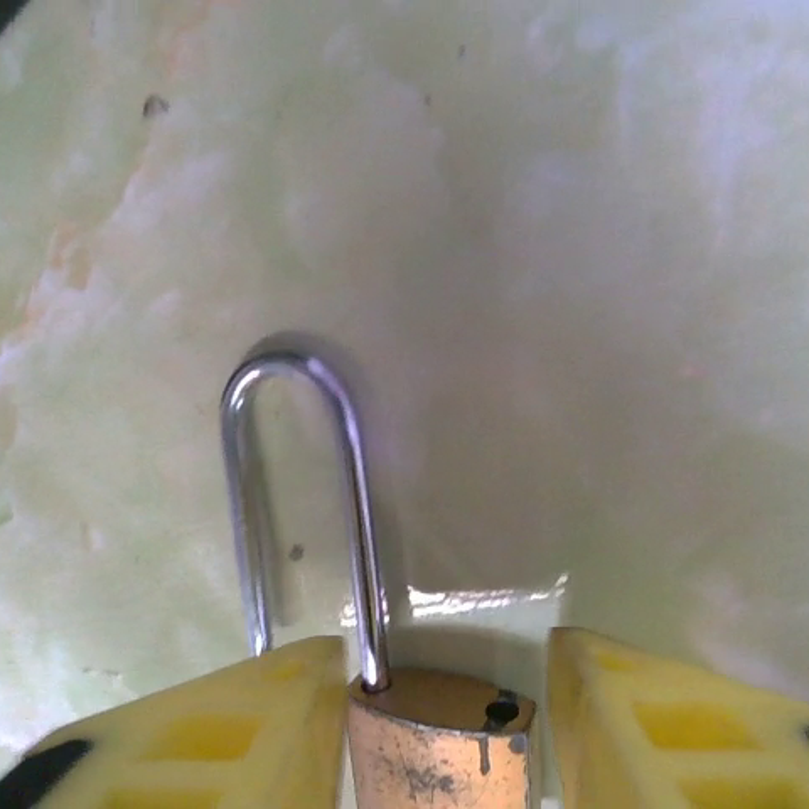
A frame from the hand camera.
Q: Sideways and up-down adjustment to point the claw at the padlock at 432,750 in metres? Count right and up as positive.
A: (-0.002, -0.012)
